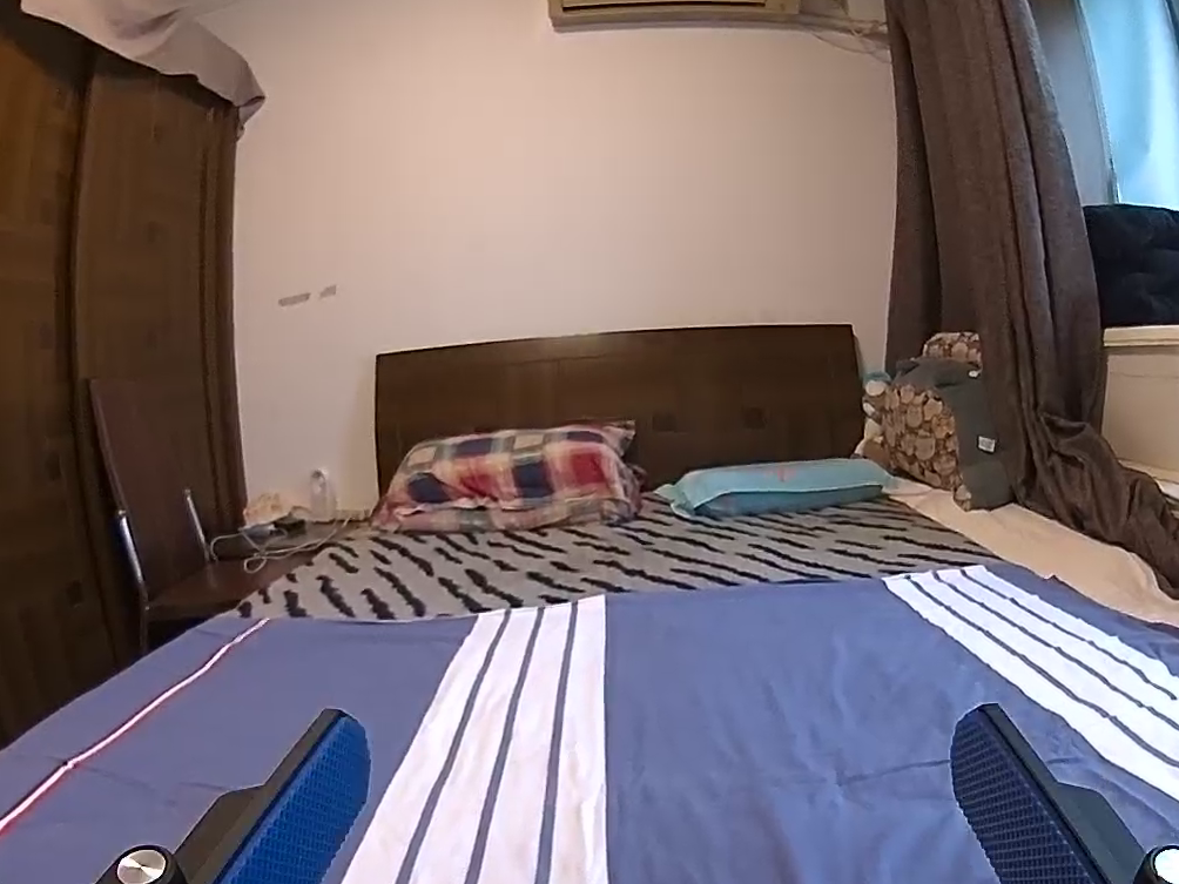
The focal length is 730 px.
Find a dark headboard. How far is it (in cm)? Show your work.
Position in the image: (703, 393)
Edge pixels: (376, 420), (859, 398)
Apparent span = sqrt((859 - 376)^2 + (420 - 398)^2) = 484 px
Real span: about 146.5 cm
Depth = focal length * real span / apparent span = 730 * 146.5 / 484 = 221.0 cm
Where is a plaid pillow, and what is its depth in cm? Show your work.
Position in the image: (514, 479)
Edge pixels: (389, 487), (632, 470)
Apparent span = sqrt((632 - 389)^2 + (487 - 470)^2) = 244 px
Real span: about 63.2 cm
Depth = focal length * real span / apparent span = 730 * 63.2 / 244 = 189.1 cm
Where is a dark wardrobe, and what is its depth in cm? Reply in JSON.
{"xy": [71, 256], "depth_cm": 128.0}
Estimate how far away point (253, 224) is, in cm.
203.2
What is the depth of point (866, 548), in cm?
137.2
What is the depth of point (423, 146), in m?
2.007
